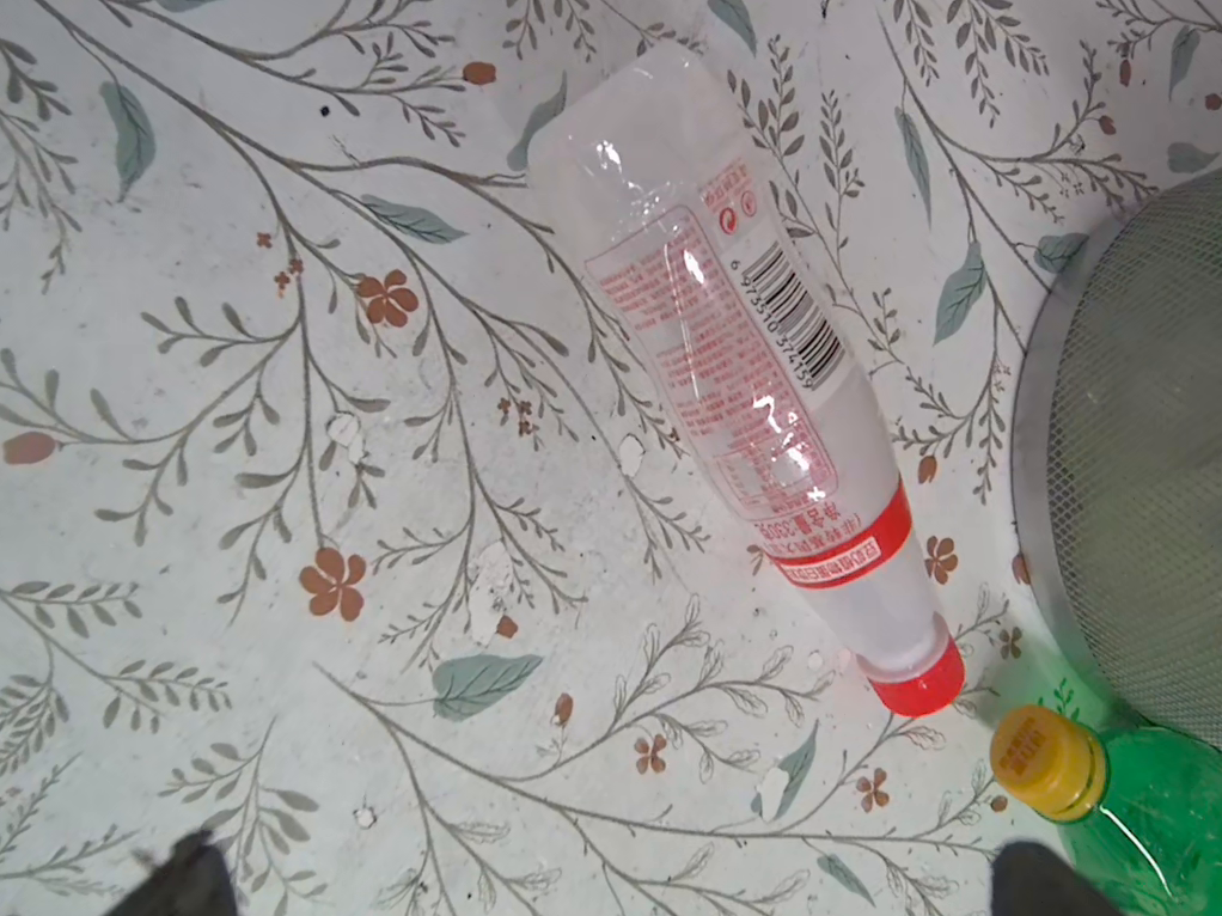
Would panning the wrist camera slightly right bring the yellow cap seen at x=1043, y=749 nearer the image centre?
yes
If I put my fingers on the right side of the yellow cap seen at x=1043, y=749, from the camera's view, are they between the yellow cap seen at x=1043, y=749 and the white bottle seen at x=653, y=176?
no
Sweeping a ruler's edge top-to-bottom across the picture, which object does it meet first, the yellow cap seen at x=1043, y=749 or the white bottle seen at x=653, y=176?
the white bottle
